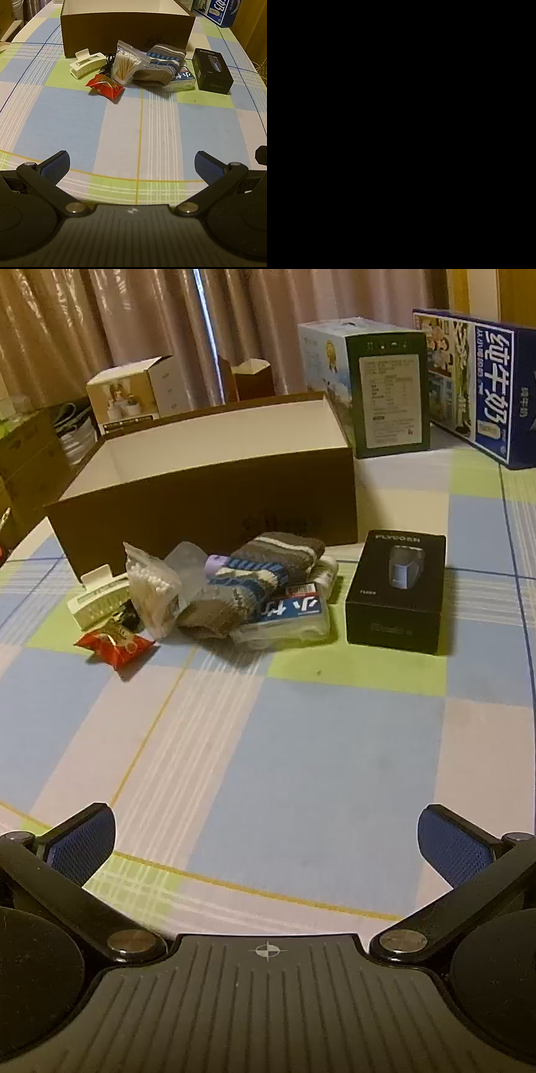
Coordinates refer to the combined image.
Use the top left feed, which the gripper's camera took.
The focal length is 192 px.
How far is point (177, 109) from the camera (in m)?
0.388
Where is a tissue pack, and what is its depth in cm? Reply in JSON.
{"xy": [184, 80], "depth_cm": 41.1}
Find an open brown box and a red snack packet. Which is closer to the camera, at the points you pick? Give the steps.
Open brown box: at (127, 32), depth ≈ 45.1 cm
Red snack packet: at (105, 88), depth ≈ 37.7 cm
Comparison: 37.7 < 45.1
Closer: red snack packet
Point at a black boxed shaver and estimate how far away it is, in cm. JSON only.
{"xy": [212, 72], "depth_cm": 41.6}
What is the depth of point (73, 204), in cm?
6.1
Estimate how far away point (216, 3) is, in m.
0.663
